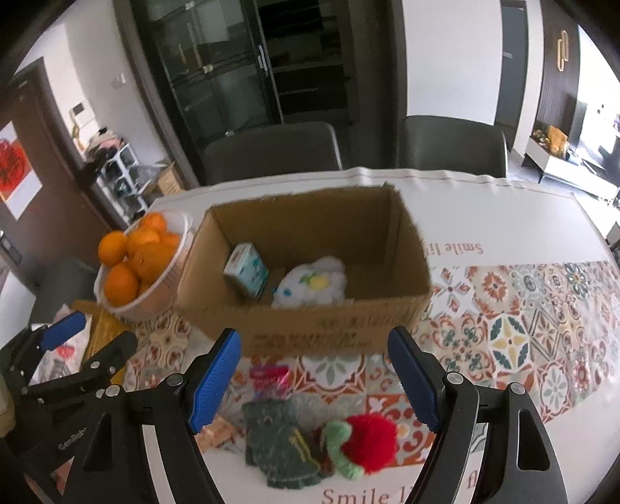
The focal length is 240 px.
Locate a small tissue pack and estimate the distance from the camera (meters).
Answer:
[246,270], 0.313 meters

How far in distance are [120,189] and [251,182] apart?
1.49 m

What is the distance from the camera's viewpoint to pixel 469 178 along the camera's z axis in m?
0.48

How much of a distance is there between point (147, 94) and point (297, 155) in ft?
4.39

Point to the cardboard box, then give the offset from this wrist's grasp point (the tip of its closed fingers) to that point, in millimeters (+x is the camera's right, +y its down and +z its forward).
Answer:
(310, 330), offset (-4, 20, 81)

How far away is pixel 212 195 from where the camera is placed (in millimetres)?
577

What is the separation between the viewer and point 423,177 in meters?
0.50

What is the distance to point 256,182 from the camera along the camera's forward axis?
1.883 feet

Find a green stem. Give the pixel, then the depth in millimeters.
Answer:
(337, 441), 187 millimeters

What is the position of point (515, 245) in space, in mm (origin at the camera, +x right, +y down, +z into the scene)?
(403, -43, 348)

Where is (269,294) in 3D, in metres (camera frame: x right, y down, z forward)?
(-0.066, 0.041, 0.356)

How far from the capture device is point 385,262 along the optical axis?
0.34 metres

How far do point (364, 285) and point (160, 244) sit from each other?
33.4 centimetres

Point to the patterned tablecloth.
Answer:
(523,330)

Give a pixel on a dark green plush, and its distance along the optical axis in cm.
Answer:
[281, 446], 20.2 cm

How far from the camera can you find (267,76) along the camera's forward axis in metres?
1.01

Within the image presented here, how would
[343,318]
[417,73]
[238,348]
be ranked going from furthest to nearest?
[417,73] → [343,318] → [238,348]

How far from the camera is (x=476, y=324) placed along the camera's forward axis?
0.934 ft

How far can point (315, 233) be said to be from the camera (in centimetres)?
31.4

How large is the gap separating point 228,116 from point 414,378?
1628 mm

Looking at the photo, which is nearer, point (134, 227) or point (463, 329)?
point (463, 329)

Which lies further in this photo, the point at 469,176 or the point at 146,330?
the point at 469,176
